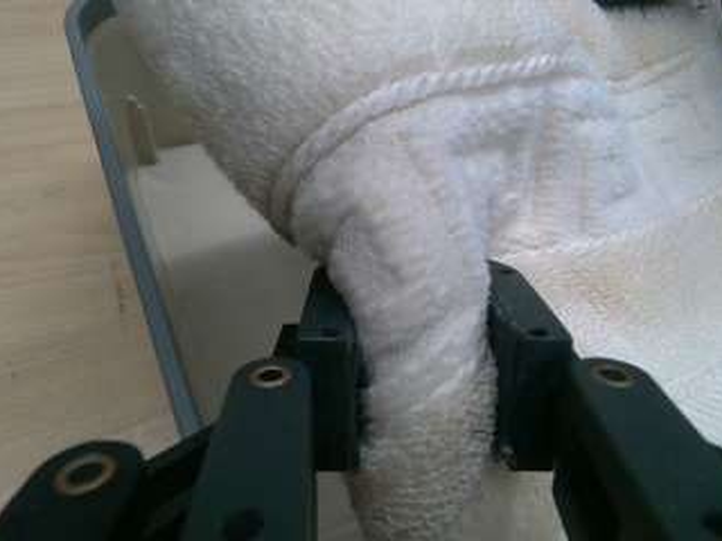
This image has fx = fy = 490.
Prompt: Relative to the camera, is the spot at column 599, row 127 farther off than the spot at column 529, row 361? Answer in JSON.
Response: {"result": true}

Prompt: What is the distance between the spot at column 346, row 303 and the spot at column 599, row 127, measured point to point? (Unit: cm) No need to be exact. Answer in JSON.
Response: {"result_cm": 8}

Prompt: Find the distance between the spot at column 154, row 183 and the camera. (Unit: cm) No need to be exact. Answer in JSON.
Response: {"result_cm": 26}

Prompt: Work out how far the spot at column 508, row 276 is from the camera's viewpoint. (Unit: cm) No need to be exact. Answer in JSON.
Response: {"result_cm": 10}

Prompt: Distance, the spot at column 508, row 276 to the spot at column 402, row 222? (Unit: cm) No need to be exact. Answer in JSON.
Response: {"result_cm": 3}

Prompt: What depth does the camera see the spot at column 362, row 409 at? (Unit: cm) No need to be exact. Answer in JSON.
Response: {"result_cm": 8}

